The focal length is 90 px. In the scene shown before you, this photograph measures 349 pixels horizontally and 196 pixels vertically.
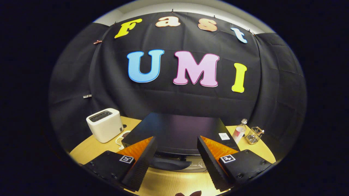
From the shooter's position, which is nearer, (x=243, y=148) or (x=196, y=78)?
(x=243, y=148)

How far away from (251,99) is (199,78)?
625 millimetres

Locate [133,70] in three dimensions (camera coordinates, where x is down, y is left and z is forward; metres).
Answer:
(-0.298, 0.360, 0.646)

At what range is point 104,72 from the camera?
635 millimetres

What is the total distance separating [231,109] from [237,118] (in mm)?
155

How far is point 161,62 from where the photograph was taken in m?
0.627

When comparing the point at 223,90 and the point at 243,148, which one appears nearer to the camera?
the point at 243,148

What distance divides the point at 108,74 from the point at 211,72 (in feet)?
3.100

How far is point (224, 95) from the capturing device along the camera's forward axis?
2.249 ft

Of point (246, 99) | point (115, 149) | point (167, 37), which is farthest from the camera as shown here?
point (246, 99)

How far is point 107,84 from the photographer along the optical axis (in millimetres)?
670

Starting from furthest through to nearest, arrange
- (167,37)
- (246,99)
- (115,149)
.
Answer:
(246,99)
(167,37)
(115,149)

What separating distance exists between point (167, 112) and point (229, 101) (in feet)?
1.850

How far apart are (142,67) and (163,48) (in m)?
0.243

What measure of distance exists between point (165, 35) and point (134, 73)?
1.547 ft

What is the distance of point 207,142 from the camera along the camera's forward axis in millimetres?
115

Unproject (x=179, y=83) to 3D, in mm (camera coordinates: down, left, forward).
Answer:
(-162, -19, 670)

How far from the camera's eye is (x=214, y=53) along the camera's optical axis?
0.590 metres

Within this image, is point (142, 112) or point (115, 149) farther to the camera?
point (142, 112)

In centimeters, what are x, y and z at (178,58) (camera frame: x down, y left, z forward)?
(-37.9, -1.1, 61.4)

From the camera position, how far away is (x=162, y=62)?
628 millimetres

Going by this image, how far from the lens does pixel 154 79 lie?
26.30 inches

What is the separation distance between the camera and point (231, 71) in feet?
2.055
